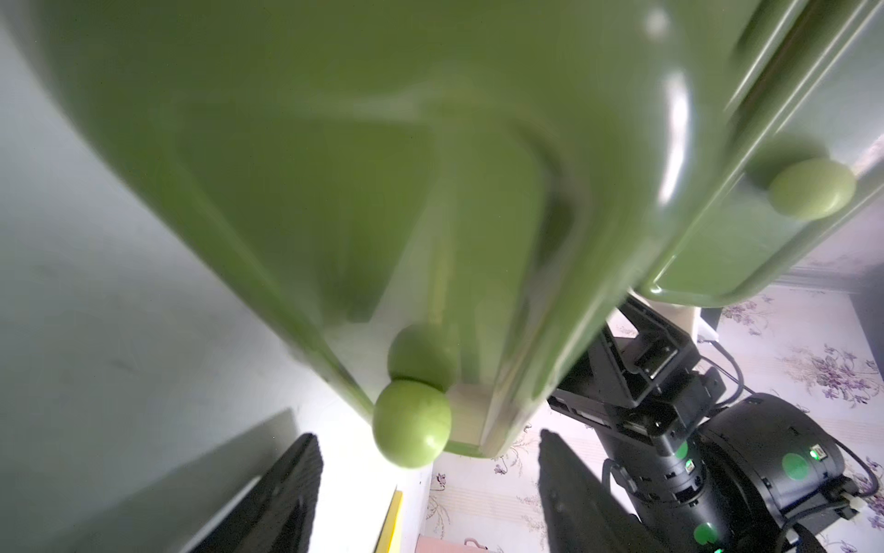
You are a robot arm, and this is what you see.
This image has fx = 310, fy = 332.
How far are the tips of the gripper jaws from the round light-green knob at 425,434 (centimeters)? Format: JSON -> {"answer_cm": 1.5}
